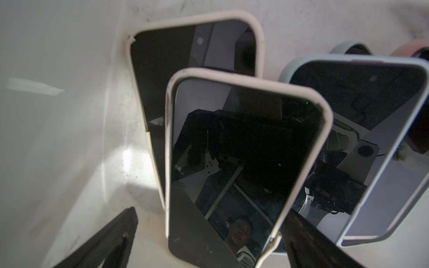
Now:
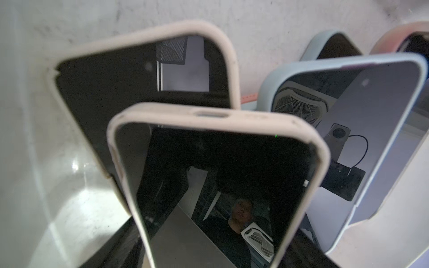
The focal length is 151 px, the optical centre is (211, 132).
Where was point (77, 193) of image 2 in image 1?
[122, 139]
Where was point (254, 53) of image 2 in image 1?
[281, 52]
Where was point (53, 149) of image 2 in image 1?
[117, 98]
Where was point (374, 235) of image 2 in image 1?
[383, 261]
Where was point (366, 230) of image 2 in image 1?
[375, 255]
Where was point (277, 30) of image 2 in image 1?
[303, 35]
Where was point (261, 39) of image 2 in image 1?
[288, 41]
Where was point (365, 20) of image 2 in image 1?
[389, 38]
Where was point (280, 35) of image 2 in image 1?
[305, 40]
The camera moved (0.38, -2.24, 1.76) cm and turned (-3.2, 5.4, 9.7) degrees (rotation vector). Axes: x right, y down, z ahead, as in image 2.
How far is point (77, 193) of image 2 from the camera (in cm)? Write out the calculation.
Same point in image 1: (122, 139)
Lens distortion: small
With the camera's turn undone = (122, 139) rotated by (3.2, -5.4, -9.7) degrees = (104, 148)
Parallax in y = 148 − 193 = -45 px
Pixels from centre = 148 − 132 = 16 px
Depth = (focal length × move down − pixels from centre × move ahead) ÷ parallax = (151 × (-2.24) − 16 × 1.76) ÷ (-45) = (-338.24 − 28.16) ÷ (-45) = -366.4 ÷ (-45) = 8.1 cm
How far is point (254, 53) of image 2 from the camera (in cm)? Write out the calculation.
Same point in image 1: (281, 52)
Lens distortion: small, but non-square pixels can throw off triangulation
Depth ≈ 9.1 cm
